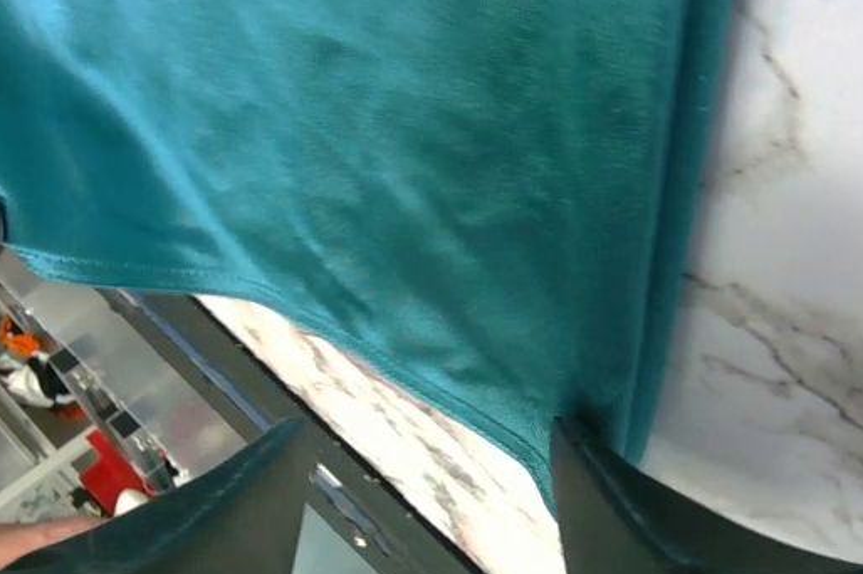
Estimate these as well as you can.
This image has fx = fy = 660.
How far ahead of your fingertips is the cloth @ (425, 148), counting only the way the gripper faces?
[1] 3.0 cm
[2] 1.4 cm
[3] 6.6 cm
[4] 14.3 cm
1
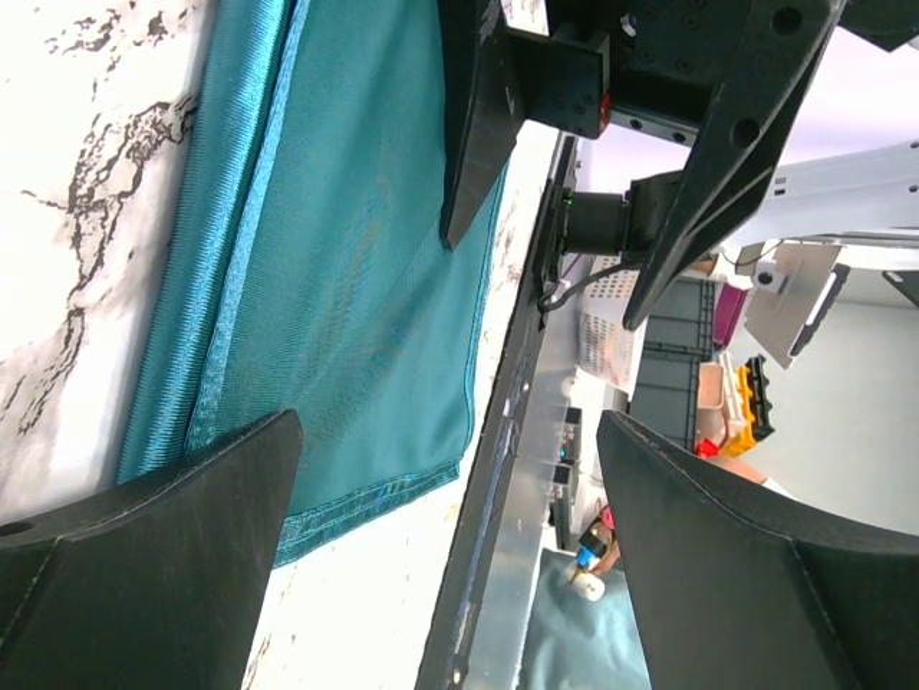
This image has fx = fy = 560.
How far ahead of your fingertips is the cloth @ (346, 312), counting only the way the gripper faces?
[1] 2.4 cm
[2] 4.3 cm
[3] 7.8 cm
2
